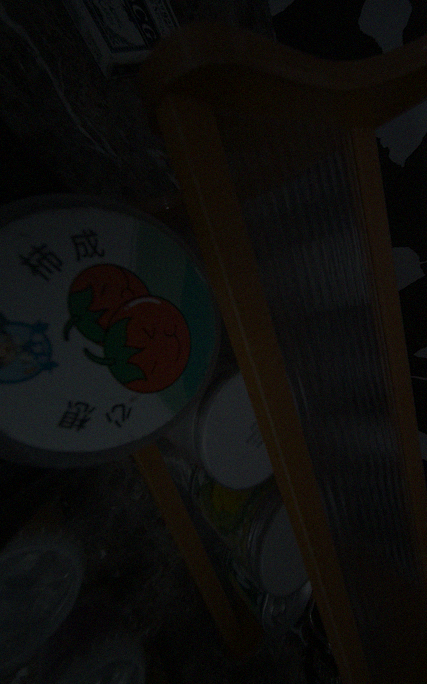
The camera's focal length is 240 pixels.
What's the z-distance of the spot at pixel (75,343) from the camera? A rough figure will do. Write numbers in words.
Sixty-two millimetres

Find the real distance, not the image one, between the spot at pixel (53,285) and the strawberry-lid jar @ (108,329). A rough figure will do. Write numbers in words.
Sixteen millimetres

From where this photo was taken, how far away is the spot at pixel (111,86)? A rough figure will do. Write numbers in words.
Two hundred sixteen millimetres

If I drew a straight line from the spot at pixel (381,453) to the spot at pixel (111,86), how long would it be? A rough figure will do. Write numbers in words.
Three hundred seventy-nine millimetres

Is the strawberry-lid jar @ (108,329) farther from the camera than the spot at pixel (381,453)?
No

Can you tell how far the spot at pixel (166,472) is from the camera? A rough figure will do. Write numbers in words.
Two hundred thirty-two millimetres

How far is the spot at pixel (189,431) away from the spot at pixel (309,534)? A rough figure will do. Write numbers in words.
Eighty millimetres

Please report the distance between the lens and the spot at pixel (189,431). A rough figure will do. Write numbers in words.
One hundred forty-six millimetres

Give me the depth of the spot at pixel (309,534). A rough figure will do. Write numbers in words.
One hundred twenty-seven millimetres

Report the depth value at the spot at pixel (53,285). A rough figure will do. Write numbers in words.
Fifty-nine millimetres

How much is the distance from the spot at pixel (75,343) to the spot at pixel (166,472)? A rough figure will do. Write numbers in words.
Two hundred fifteen millimetres

